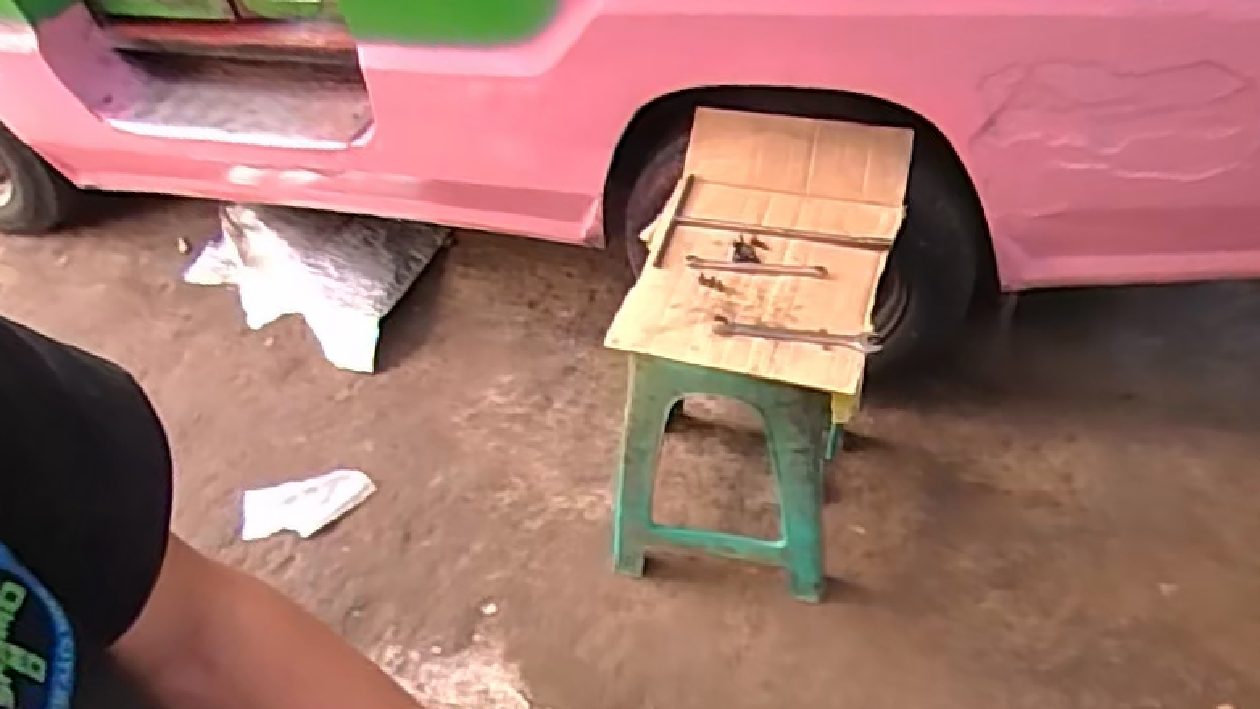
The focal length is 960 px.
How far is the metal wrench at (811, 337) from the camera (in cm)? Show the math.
Opposite edges: (713, 327), (881, 345)
True size across the view ≈ 20.7 cm
Size in the image = √((881 − 713)² + (345 − 327)²) = 169 px
Distance from the camera = focal length × true size / size in the image = 960 × 20.7 / 169 = 117.6 cm
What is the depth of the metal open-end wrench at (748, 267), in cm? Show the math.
Opposite edges: (685, 261), (828, 273)
True size across the view ≈ 18.9 cm
Size in the image = √((828 − 685)² + (273 − 261)²) = 144 px
Distance from the camera = focal length × true size / size in the image = 960 × 18.9 / 144 = 126.0 cm
